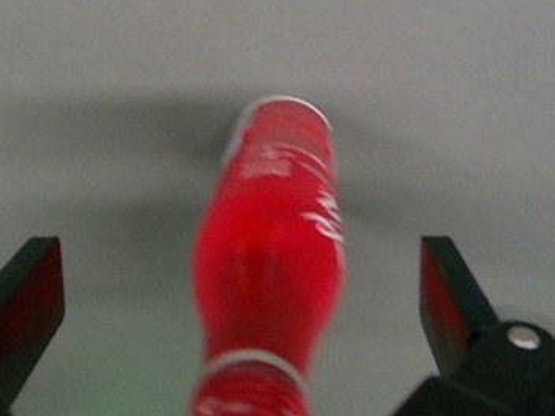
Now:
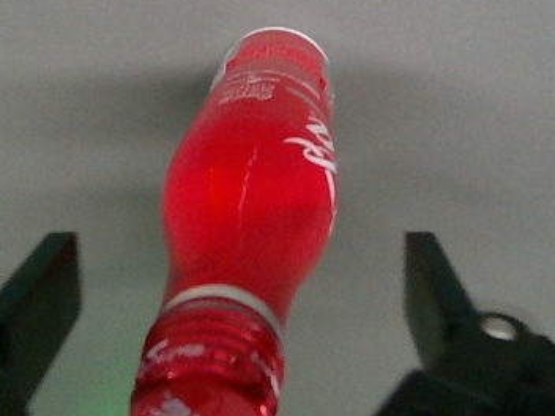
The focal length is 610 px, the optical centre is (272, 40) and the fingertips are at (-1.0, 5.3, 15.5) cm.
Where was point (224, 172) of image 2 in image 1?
[251, 246]
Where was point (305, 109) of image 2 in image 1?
[316, 183]
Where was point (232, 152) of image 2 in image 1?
[257, 226]
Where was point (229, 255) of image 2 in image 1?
[258, 322]
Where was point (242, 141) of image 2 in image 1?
[265, 215]
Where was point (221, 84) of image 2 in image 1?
[239, 153]
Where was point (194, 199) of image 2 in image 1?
[225, 270]
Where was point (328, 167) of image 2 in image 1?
[337, 239]
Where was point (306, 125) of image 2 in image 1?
[318, 199]
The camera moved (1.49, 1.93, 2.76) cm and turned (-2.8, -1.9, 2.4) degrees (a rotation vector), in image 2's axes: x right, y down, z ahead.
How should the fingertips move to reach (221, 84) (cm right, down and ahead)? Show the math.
Same point in image 1: (239, 153)
Lens distortion: small
With the camera's turn undone = (239, 153) rotated by (2.8, 1.9, -2.4) degrees = (264, 123)
Parallax in x = 264 − 221 = 43 px
Pixels from centre = 264 − 272 = -8 px
Depth = (focal length × move right − pixels from centre × move ahead) ÷ parallax = (610 × 1.49 − (-8) × 2.76) ÷ 43 = (908.9 − (-22.08)) ÷ 43 = 930.98 ÷ 43 = 21.7 cm
Right of the camera = (x − centre x) × depth ÷ focal length = (221 − 272) × 21.7 ÷ 610 = -1.8 cm
Down from the camera = (y − centre y) × depth ÷ focal length = (84 − 40) × 21.7 ÷ 610 = 1.6 cm
Offset = (right, down, depth) − fingertips = (-1.8, 1.6, 21.7) − (-1.0, 5.3, 15.5) = (-0.8, -3.7, 6.2) cm
Between the fingers? no
